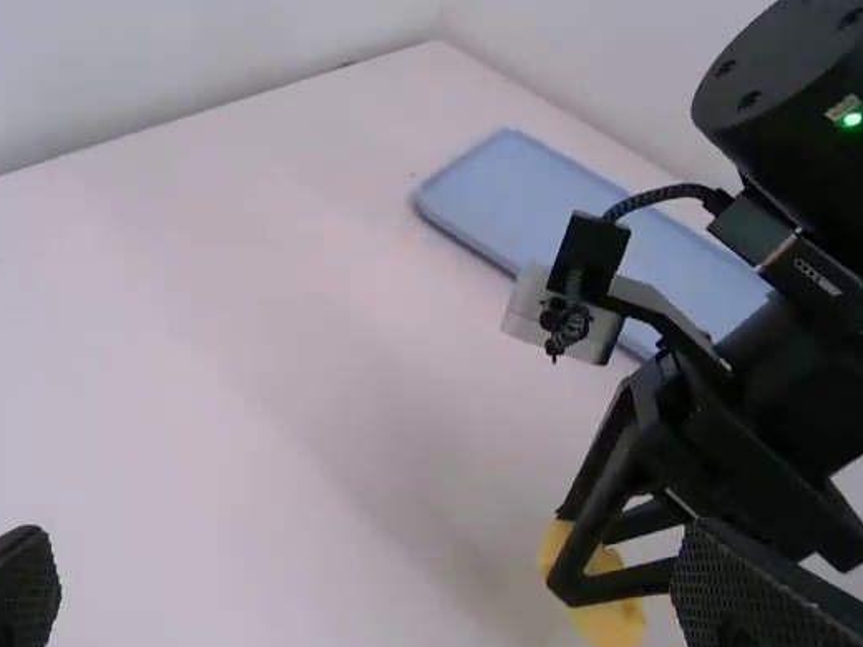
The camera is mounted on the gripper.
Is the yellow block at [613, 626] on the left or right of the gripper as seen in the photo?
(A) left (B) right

B

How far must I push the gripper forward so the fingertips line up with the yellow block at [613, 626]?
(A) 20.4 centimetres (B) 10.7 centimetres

B

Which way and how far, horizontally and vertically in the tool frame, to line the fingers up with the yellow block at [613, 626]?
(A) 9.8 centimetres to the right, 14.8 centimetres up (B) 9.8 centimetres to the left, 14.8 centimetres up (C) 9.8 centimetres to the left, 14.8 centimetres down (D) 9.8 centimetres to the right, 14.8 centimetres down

D

